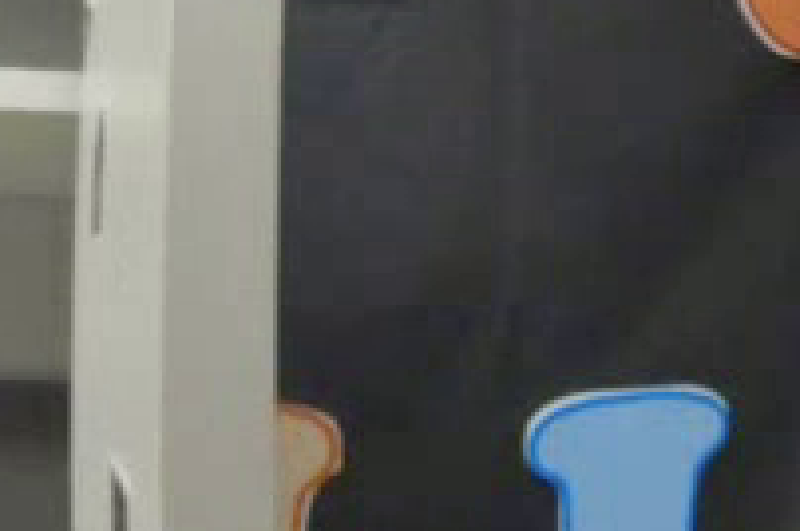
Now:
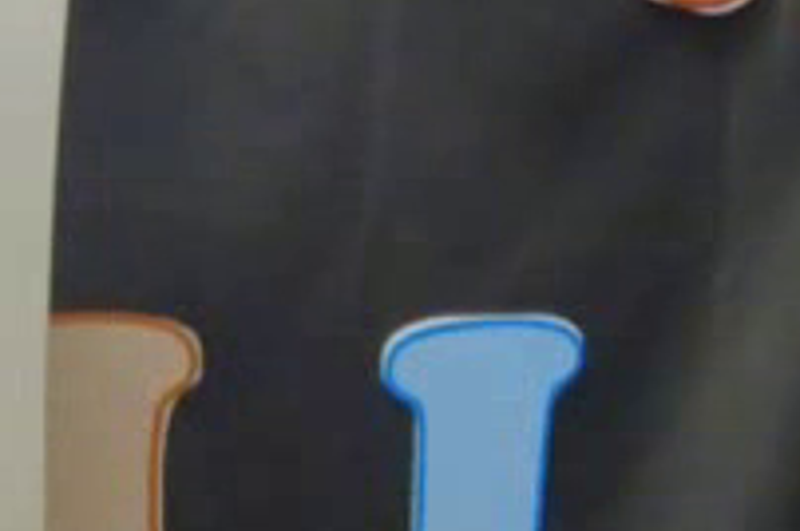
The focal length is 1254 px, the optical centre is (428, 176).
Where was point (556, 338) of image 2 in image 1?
[701, 409]
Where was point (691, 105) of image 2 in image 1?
out of view
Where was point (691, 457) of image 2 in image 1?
out of view
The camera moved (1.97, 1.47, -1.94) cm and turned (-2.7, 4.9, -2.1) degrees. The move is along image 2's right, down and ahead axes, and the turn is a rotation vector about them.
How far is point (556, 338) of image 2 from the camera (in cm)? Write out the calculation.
Same point in image 1: (701, 409)
Lens distortion: too large to triangulate
Estimated depth ≈ 87.9 cm
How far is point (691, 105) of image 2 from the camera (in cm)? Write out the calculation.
Same point in image 1: out of view, so can't triangulate
Estimated depth ≈ 92.1 cm
